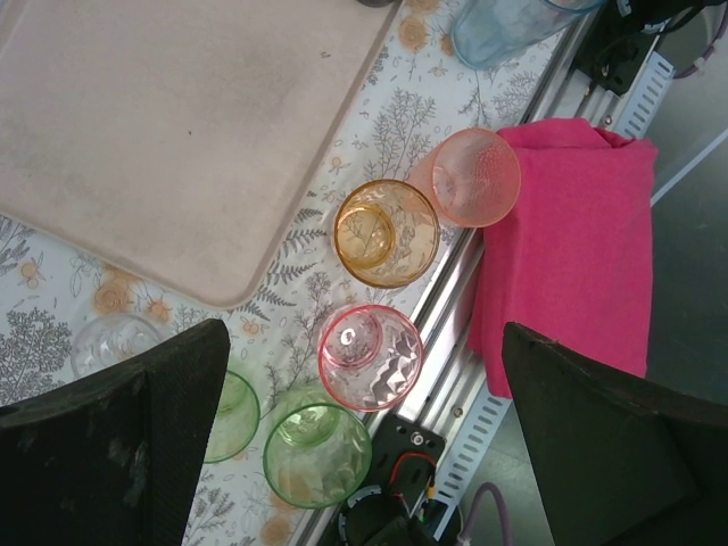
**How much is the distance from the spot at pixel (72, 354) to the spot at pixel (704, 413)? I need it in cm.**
43.2

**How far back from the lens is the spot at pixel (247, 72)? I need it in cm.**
39.2

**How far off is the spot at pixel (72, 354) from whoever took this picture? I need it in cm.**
37.7

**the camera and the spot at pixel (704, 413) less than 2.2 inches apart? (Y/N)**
N

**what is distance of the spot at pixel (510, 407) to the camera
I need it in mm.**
476

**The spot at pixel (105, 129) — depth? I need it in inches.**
14.6

